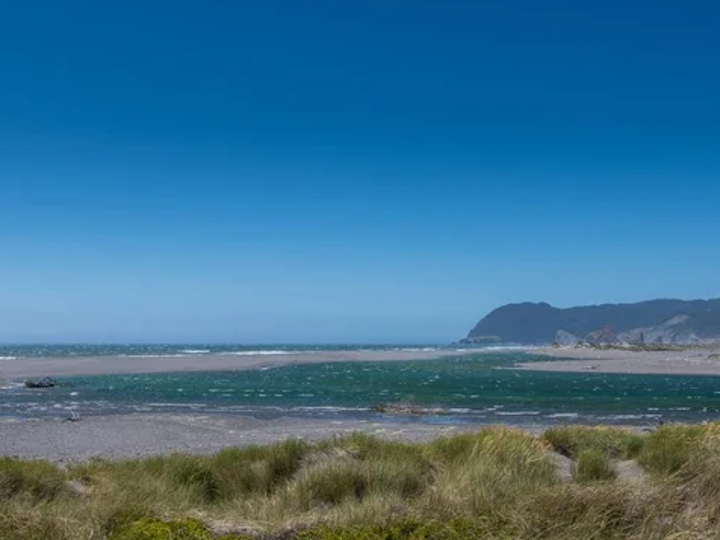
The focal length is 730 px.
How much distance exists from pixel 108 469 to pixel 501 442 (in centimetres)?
645

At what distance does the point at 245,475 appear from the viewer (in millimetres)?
11135

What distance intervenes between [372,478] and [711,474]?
4297 mm

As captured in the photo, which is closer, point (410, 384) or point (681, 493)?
point (681, 493)

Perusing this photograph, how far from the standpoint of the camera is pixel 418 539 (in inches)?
247

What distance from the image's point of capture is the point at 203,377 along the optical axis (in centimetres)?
5439

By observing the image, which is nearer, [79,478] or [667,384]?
[79,478]

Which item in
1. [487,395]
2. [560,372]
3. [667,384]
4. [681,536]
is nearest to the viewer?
[681,536]

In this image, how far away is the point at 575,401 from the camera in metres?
34.1

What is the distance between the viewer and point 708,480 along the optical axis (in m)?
8.24

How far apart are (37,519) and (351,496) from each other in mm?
4395

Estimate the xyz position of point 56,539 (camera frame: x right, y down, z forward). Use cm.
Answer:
(-223, 198, 546)

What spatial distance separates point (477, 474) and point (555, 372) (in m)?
52.8

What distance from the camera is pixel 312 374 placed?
58.5m

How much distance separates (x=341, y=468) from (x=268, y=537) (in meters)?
3.51

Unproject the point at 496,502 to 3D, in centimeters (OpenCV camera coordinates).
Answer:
(143, 244, 756)

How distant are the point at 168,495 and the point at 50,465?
318 centimetres

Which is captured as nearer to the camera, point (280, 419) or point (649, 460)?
point (649, 460)

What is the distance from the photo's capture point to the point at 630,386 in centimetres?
4521

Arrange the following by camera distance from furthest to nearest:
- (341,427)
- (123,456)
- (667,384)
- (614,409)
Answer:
(667,384) > (614,409) > (341,427) > (123,456)

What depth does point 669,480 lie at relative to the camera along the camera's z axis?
832cm

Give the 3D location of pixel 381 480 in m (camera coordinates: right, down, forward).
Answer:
(0.30, 2.89, 9.99)

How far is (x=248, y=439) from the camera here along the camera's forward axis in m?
21.9
